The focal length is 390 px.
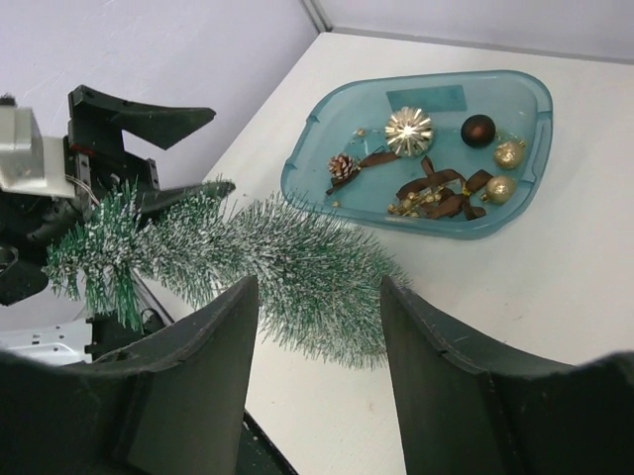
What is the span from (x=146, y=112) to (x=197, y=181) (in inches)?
21.87

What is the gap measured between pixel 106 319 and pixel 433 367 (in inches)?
23.86

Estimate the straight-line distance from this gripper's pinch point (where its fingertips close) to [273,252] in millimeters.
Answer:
103

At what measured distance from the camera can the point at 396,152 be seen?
60.0 cm

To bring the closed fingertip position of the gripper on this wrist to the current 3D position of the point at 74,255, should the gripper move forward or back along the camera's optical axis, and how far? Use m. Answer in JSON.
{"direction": "forward", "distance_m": 0.046}

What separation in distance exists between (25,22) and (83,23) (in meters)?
0.081

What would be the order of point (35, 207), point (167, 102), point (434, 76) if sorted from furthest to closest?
point (167, 102) > point (434, 76) > point (35, 207)

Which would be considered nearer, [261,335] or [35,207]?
[35,207]

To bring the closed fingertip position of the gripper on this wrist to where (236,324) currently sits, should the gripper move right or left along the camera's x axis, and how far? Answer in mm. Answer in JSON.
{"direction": "left", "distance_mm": 23}

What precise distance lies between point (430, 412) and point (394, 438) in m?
0.428

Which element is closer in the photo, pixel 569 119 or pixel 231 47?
pixel 569 119

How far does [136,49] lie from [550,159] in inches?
28.59

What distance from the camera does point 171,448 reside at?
0.221ft

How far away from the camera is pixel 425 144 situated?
0.587m

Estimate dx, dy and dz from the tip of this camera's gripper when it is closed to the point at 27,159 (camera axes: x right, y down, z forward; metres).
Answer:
(-0.220, -0.077, 0.139)

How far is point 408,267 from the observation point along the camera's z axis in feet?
1.786

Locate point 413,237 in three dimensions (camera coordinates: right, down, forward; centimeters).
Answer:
(13.3, -0.3, 56.2)

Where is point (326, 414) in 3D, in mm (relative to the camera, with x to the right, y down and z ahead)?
(7, 228, 505)

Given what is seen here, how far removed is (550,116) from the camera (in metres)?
0.458

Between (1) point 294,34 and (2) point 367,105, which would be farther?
(1) point 294,34

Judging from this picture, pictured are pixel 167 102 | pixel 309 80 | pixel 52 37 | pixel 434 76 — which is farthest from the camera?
pixel 309 80

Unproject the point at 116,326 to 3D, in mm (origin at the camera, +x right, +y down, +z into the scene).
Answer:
(-304, 128, 570)

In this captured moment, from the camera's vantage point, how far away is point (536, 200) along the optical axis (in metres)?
0.503

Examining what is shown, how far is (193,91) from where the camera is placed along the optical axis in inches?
32.23

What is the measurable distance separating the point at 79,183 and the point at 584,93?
634mm

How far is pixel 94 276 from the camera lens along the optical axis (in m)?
0.195

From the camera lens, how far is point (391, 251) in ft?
1.864
